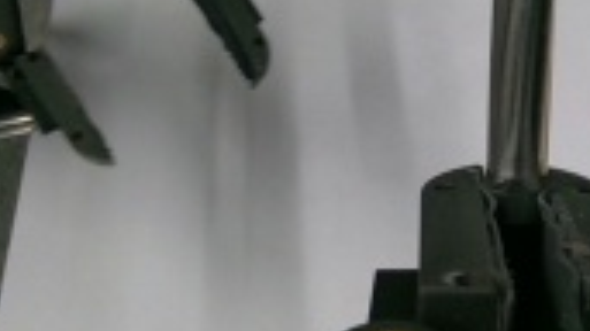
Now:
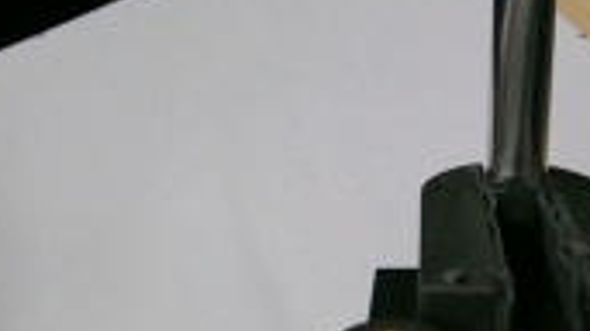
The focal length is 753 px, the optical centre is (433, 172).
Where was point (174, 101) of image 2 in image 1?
out of view
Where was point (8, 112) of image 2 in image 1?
out of view
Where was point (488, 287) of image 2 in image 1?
on the gripper
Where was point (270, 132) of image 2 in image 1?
out of view
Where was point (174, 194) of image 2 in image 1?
out of view
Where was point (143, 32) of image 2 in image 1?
out of view
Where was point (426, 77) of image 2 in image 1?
out of view
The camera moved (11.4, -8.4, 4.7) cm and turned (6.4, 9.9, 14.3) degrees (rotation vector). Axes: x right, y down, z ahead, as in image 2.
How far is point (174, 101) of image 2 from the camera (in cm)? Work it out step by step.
Match in image 1: out of view, so can't triangulate
Depth by eye ≈ 39.0 cm
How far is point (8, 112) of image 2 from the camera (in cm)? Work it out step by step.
Match in image 1: out of view, so can't triangulate
Depth by eye ≈ 40.8 cm
